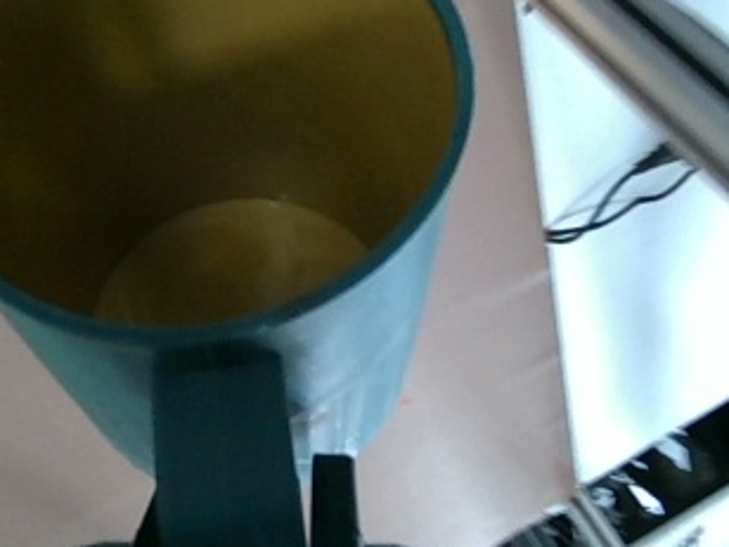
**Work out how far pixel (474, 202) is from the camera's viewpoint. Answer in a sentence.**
It's 81.9 cm away.

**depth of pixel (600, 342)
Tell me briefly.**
118.3 cm, roughly.

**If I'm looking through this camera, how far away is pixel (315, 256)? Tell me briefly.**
Maybe 19.7 cm.

